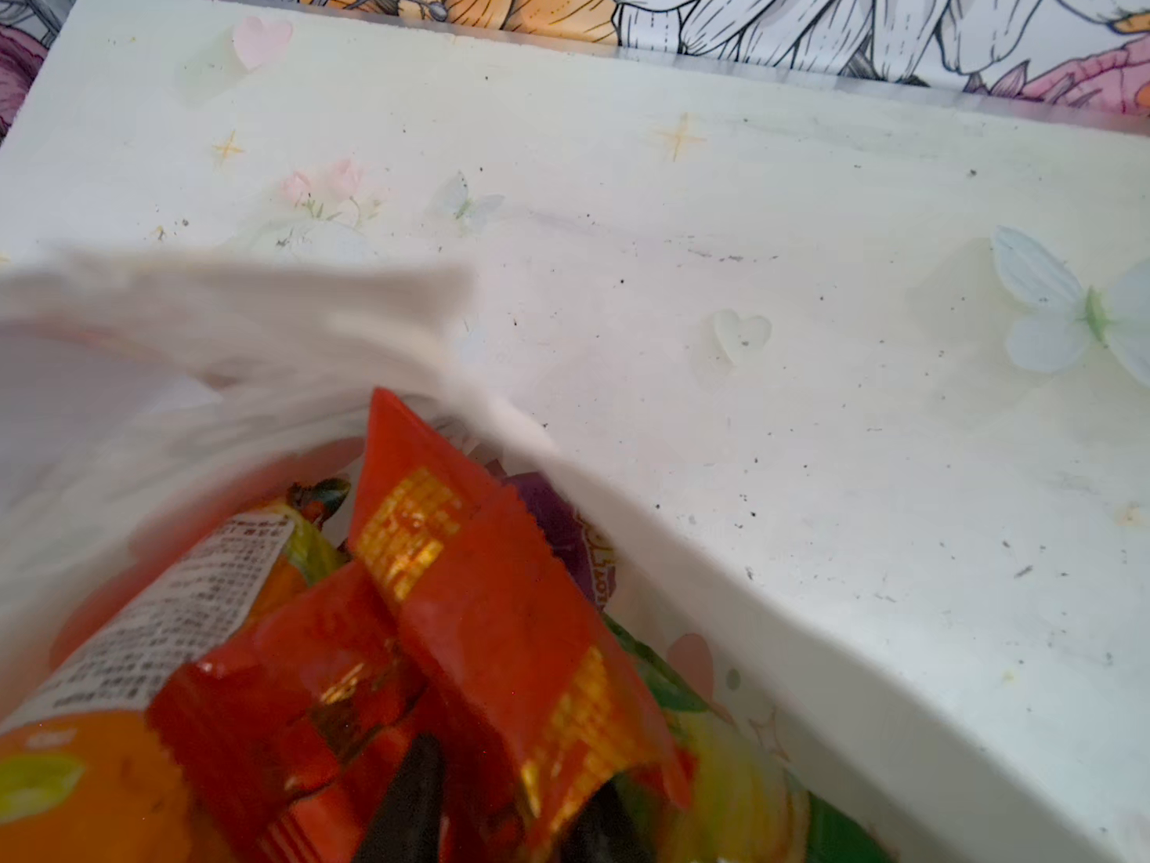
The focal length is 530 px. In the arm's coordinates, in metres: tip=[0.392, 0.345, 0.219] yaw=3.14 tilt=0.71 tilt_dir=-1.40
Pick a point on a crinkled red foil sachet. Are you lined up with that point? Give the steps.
Crinkled red foil sachet: pixel (493, 629)
Going straight down, the gripper lands at: (491, 762)
Gap right in the image ≈ 0.003 m
Gap up in the image ≈ 0.022 m
Image right, in the arm's axes = (cos(yaw), sin(yaw)) = (cos(3.14), sin(3.14)) = (-1.000, 0.002)
Image up, in the arm's axes = (-sin(yaw), cos(yaw)) = (-0.002, -1.000)
Move = gap right * image right + gap up * image up = 0.003 * (-1.000, 0.002) + 0.022 * (-0.002, -1.000) = (-0.003, -0.022) m
Goal = tip + move = (0.392, 0.345) + (-0.003, -0.022) = (0.389, 0.323) m
Length of the move = sqrt((-0.003)^2 + (-0.022)^2) = 0.022 m
Lined up (within 0.02 m)? 0.022 >= 0.02, so no
